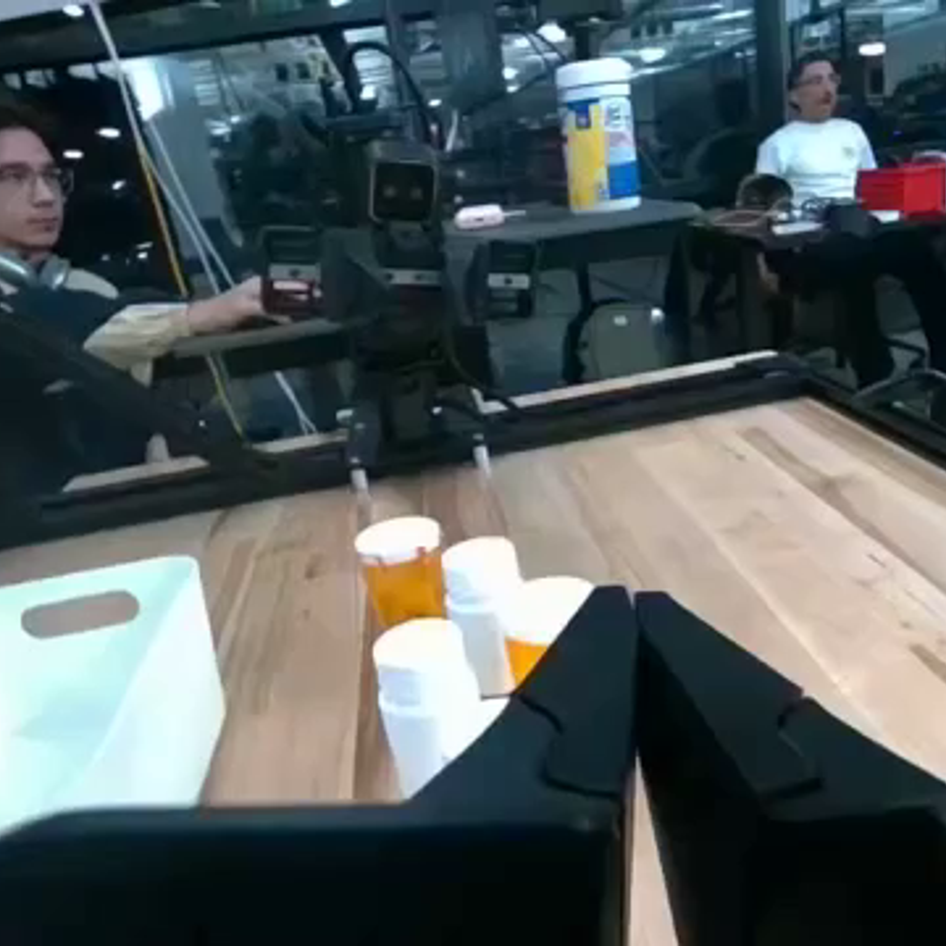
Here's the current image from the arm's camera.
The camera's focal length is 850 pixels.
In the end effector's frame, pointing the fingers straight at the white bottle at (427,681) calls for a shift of 6.3 centimeters to the left and 13.6 centimeters down.
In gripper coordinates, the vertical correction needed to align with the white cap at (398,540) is 13.7 centimeters down.
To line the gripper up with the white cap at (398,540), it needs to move 9.8 centimeters to the left.
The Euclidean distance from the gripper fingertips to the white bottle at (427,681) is 24.0 centimeters.
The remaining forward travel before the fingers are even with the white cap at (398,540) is 32.0 centimeters.
